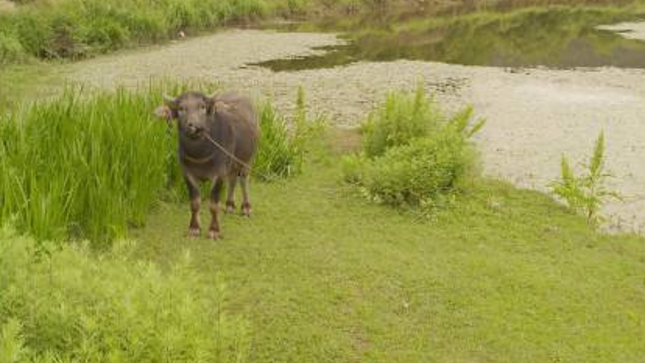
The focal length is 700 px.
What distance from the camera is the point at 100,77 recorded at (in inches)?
443

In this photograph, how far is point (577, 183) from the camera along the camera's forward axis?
254 inches

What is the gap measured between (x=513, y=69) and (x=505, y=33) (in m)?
7.09

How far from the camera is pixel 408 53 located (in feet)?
54.3

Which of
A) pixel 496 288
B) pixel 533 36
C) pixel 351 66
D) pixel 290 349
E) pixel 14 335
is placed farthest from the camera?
pixel 533 36

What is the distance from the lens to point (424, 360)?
3.81m

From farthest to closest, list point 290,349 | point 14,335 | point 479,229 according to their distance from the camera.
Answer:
point 479,229 > point 290,349 > point 14,335

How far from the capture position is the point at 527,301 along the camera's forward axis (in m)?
4.54

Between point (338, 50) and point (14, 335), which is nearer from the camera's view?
point (14, 335)

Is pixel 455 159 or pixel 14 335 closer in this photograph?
pixel 14 335

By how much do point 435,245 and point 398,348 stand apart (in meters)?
1.66

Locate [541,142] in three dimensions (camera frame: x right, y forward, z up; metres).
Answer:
(2.62, 8.76, 0.48)

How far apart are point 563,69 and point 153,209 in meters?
11.4

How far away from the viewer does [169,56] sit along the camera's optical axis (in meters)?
13.9

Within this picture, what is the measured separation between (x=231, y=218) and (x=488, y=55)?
12521 millimetres

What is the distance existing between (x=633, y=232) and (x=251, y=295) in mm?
3426

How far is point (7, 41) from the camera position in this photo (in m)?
11.1

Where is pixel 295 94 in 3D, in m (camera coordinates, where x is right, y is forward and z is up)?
(-0.44, 11.10, 1.39)

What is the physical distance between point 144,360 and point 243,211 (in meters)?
2.97

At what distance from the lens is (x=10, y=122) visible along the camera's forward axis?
5.09 m

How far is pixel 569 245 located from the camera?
563 cm

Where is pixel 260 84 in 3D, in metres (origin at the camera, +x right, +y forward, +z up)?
(-1.05, 11.71, 1.64)
